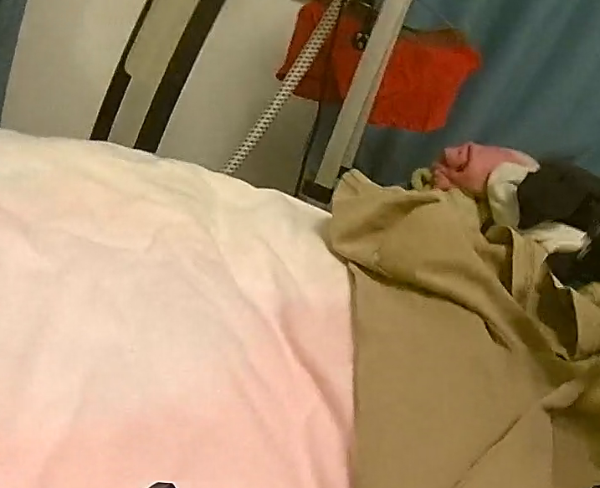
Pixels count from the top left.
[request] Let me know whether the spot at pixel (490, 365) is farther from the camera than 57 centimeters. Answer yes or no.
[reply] no
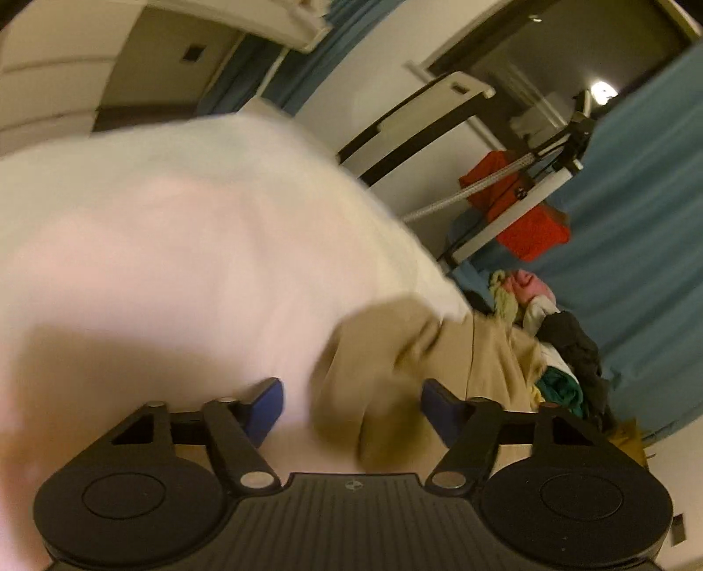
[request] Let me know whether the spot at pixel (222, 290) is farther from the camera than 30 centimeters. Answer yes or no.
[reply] no
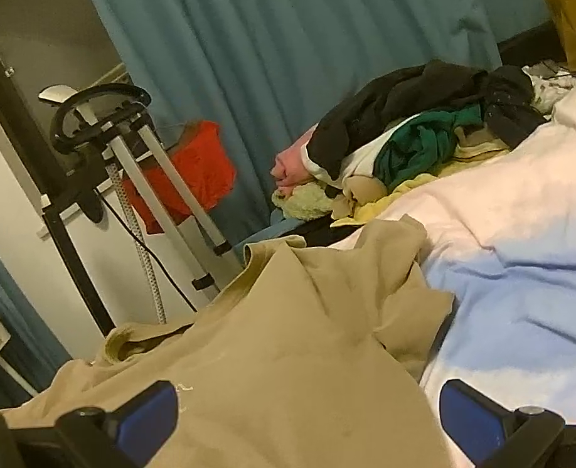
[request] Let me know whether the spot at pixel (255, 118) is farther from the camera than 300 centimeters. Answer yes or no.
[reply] no
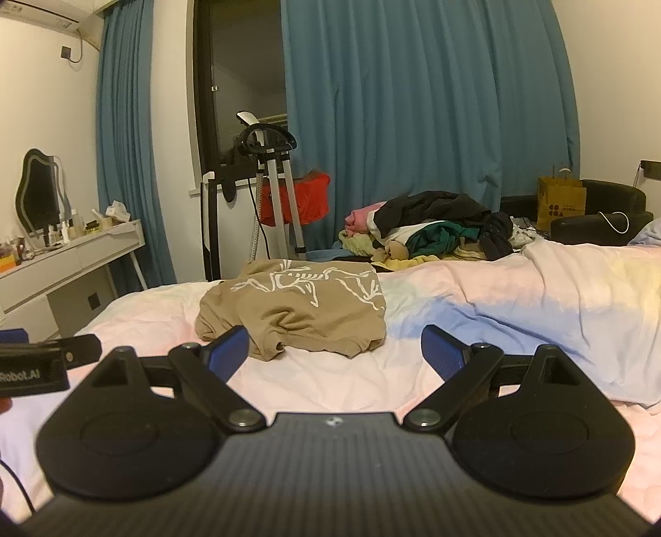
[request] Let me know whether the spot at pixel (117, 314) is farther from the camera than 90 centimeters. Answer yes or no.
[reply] no
